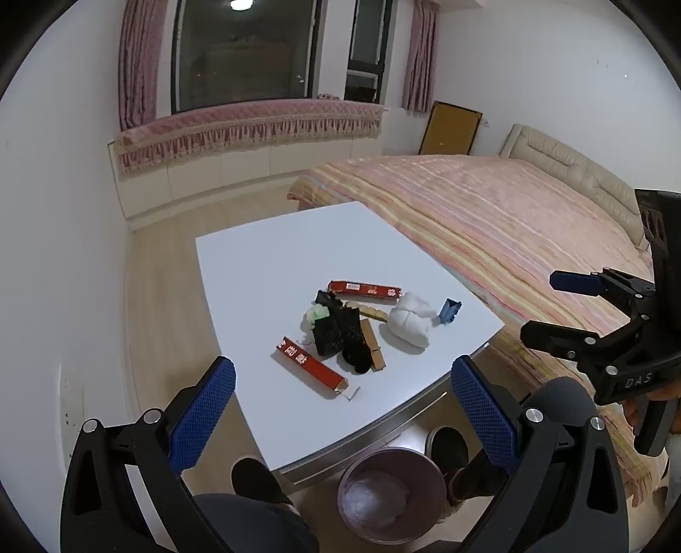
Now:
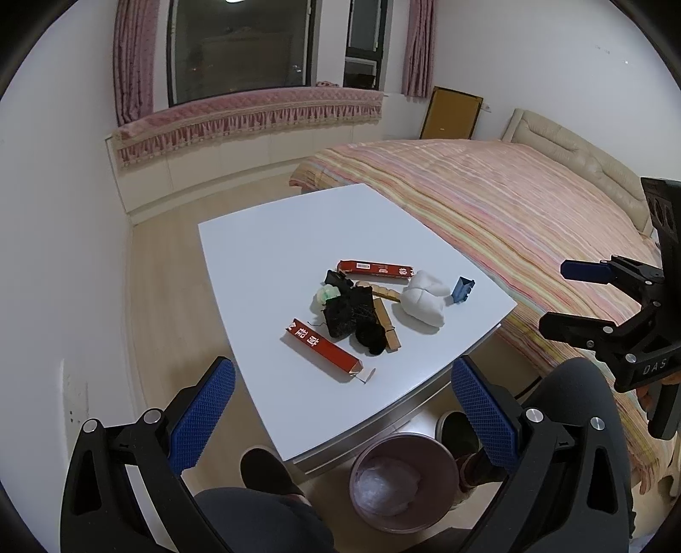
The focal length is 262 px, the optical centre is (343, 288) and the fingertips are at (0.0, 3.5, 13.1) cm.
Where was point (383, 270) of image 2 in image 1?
[372, 291]
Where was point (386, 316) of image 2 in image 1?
[372, 336]
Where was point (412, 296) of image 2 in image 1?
[398, 317]
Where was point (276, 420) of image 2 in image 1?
[266, 432]
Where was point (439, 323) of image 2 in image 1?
[425, 344]
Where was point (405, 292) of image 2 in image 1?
[392, 313]
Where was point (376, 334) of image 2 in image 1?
[362, 354]
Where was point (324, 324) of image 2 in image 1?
[313, 343]
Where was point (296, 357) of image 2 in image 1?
[285, 374]
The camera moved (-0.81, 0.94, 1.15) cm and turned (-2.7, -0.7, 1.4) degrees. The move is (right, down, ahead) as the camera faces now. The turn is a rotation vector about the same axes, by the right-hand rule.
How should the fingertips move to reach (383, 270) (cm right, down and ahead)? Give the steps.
In image 1: (372, 291)
Lens distortion: small
With the camera's turn undone = (372, 291) rotated by (2.7, 0.7, -1.4) degrees = (375, 278)
Disparity in x = 375 - 383 = -8 px, too small to triangulate
Estimated depth ~ 31.9 cm
Right of the camera = (x - centre x) * depth / focal length = (383 - 343) * 31.9 / 262 = 4.9 cm
Down from the camera = (y - centre y) * depth / focal length = (270 - 288) * 31.9 / 262 = -2.2 cm
Offset = (right, down, depth) - fingertips = (4.9, -2.2, 31.9) - (0.0, 3.5, 13.1) = (4.9, -5.7, 18.8) cm
Would the fingertips close on that exact spot? no
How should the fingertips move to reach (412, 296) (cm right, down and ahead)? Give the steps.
In image 1: (398, 317)
Lens distortion: small
With the camera's turn undone = (398, 317) rotated by (2.7, 0.7, -1.4) degrees = (402, 303)
Disparity in x = 402 - 412 = -10 px
Pixels from centre = 402 - 343 = 59 px
Depth = (focal length * move right - pixels from centre * move ahead) / disparity = (262 * (-0.81) - 59 * 1.15) / (-10) = (-212.22 - 67.85) / (-10) = -280.07 / (-10) = 28.0 cm
Right of the camera = (x - centre x) * depth / focal length = (412 - 343) * 28.0 / 262 = 7.4 cm
Down from the camera = (y - centre y) * depth / focal length = (296 - 288) * 28.0 / 262 = 0.9 cm
Offset = (right, down, depth) - fingertips = (7.4, 0.9, 28.0) - (0.0, 3.5, 13.1) = (7.4, -2.6, 14.9) cm
Would the fingertips close on that exact spot? no
